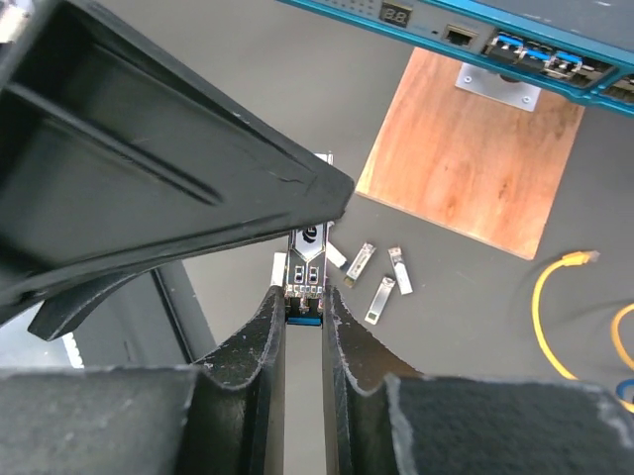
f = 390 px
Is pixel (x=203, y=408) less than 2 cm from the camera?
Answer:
no
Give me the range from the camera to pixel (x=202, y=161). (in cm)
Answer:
about 10.0 cm
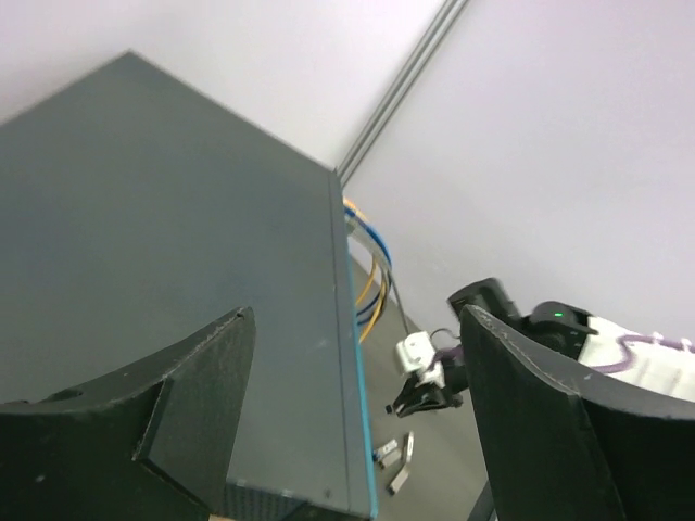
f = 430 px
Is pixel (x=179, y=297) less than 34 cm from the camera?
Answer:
yes
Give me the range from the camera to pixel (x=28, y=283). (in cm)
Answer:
about 21.6 cm
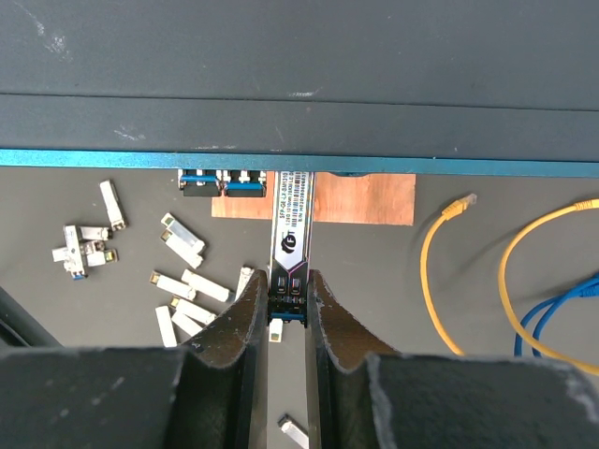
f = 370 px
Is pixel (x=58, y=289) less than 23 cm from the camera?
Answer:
no
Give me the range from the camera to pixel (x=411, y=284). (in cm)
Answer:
about 41.6 cm
